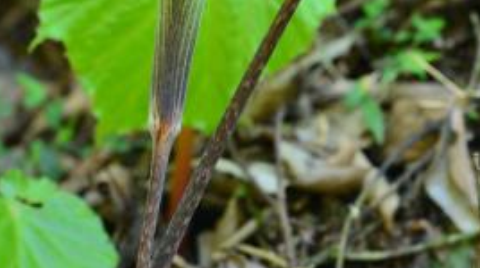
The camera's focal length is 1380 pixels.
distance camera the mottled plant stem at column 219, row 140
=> roughly 54.7 cm
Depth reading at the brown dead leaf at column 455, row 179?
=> roughly 72.4 cm
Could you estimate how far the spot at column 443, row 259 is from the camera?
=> roughly 69.7 cm
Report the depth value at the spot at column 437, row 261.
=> roughly 69.8 cm
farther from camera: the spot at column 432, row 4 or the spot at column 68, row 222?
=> the spot at column 432, row 4
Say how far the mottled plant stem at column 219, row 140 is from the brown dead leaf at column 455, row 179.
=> roughly 21.9 cm
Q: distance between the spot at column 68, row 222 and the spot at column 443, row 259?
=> roughly 19.2 cm
